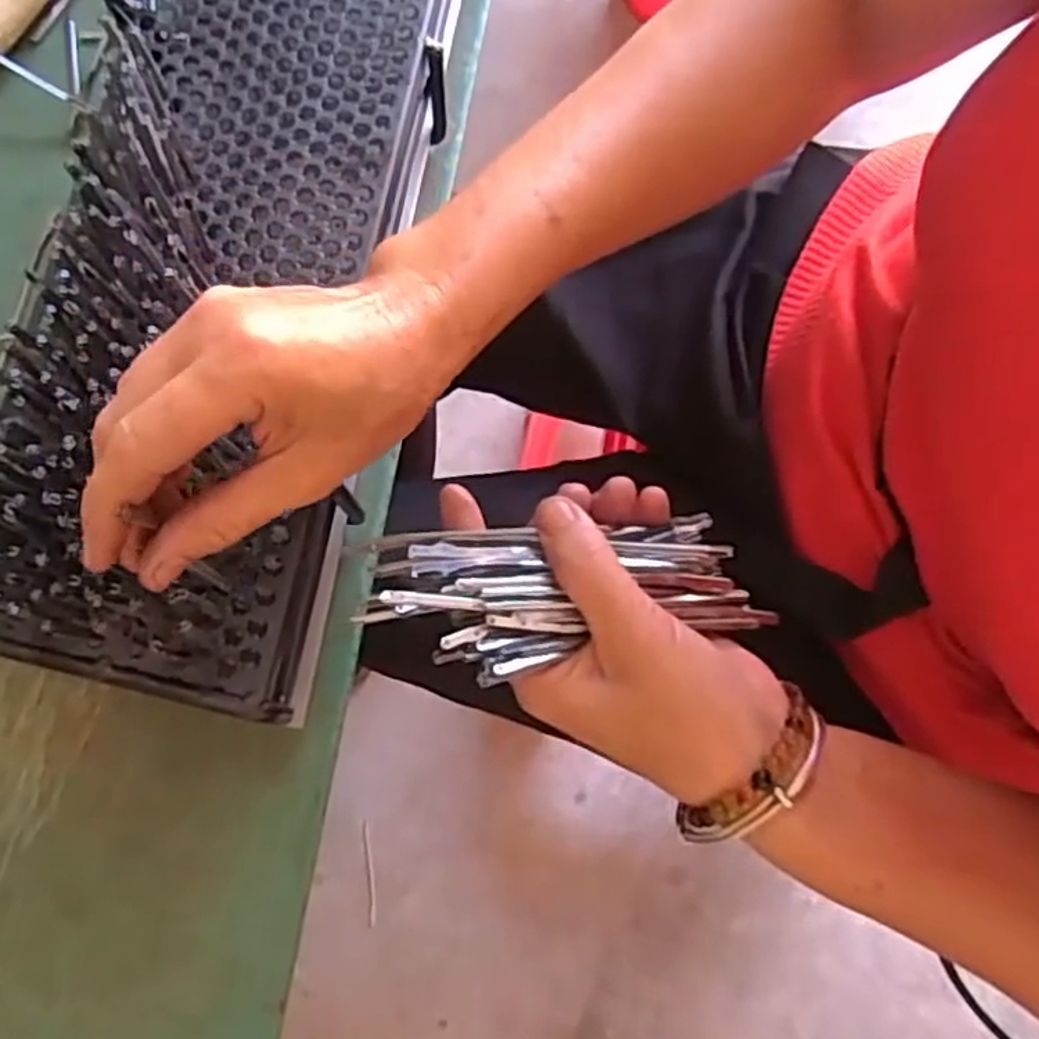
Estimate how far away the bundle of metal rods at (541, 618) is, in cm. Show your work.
Edges: (357, 618), (749, 594)
Actual size ≈ 14.4 cm
Size in pixels = sqrt((749 - 357)^2 + (618 - 594)^2) = 393 px
Focal length ≈ 860 px
Depth = focal length * actual size / size in pixels = 860 * 14.4 / 393 = 31.5 cm
